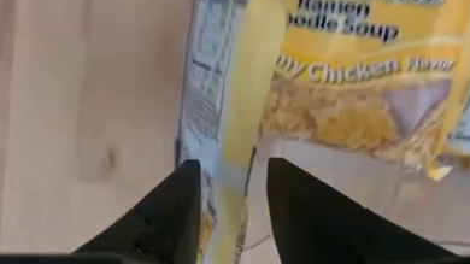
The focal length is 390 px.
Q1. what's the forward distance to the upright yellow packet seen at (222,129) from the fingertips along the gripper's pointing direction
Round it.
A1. Roughly 1 centimeter

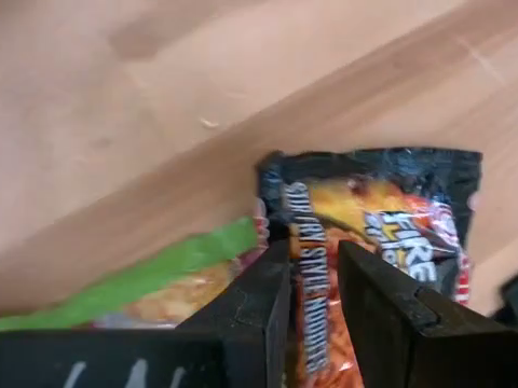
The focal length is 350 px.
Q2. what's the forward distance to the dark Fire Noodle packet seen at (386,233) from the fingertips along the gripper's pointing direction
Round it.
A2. Roughly 3 centimeters

